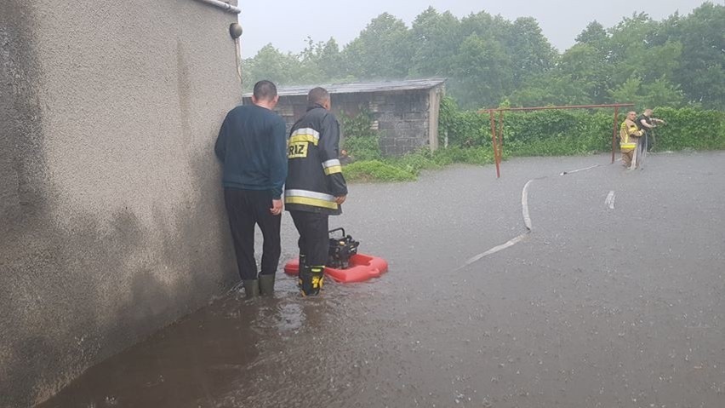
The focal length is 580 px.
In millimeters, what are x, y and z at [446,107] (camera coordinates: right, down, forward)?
(3235, -3711, 22422)

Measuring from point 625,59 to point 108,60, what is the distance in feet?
186

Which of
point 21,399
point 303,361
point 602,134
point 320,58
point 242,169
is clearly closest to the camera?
point 21,399

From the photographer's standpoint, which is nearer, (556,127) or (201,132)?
(201,132)

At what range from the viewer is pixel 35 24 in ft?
10.4

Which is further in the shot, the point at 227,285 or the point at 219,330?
the point at 227,285

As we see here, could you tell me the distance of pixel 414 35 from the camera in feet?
211

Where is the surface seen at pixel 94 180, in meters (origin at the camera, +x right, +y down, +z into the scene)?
(-1.66, -0.15, 3.59)

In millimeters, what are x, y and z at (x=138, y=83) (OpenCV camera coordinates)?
(-1574, -842, 4078)

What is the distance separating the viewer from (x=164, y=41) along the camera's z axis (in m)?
4.41

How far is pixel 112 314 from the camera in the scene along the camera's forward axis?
3.73 m

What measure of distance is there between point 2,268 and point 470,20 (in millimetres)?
61226

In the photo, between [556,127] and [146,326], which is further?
[556,127]

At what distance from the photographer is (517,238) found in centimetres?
739

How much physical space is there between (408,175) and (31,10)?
12791mm

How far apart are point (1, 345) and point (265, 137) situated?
2503mm

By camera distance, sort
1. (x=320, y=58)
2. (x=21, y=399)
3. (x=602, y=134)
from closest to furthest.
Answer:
(x=21, y=399) → (x=602, y=134) → (x=320, y=58)

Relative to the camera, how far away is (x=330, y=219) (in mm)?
9398

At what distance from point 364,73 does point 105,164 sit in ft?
219

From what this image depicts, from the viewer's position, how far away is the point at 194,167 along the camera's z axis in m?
4.77

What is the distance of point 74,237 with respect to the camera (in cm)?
340

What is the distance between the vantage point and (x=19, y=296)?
3.00 metres

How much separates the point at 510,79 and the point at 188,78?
51863 millimetres
